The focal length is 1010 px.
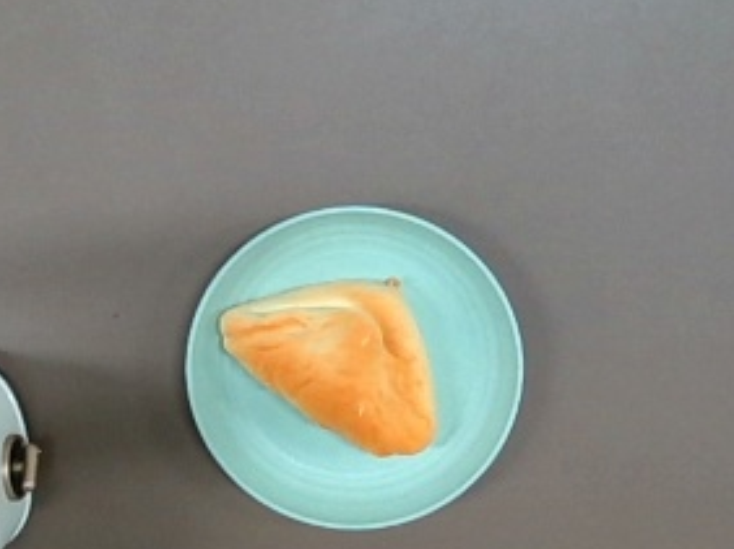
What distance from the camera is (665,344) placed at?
61.8 cm

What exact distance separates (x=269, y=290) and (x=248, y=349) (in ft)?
0.14

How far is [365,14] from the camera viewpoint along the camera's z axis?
57.9cm

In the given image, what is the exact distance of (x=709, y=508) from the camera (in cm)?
63.9

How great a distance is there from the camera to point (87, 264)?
1.981 feet

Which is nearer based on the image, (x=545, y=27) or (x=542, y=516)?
(x=545, y=27)

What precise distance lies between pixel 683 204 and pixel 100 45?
0.35 metres

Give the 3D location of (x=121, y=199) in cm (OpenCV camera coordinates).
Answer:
(-14.7, -4.5, 59.7)

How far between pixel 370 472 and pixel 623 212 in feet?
0.72

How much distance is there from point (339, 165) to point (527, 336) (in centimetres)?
15.4

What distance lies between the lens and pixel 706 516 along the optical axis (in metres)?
0.64

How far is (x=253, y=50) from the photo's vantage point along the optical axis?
1.909ft

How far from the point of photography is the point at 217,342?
603mm

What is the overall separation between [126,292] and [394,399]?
17.5 centimetres

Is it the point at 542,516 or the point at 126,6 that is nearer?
the point at 126,6

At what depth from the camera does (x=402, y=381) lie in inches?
23.15

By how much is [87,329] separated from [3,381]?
6.3 cm

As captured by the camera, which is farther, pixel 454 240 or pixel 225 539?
pixel 225 539

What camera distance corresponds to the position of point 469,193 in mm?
599

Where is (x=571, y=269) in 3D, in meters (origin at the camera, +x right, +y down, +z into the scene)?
(0.122, -0.003, 0.608)

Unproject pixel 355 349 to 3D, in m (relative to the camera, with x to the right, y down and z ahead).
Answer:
(-0.007, 0.043, 0.571)
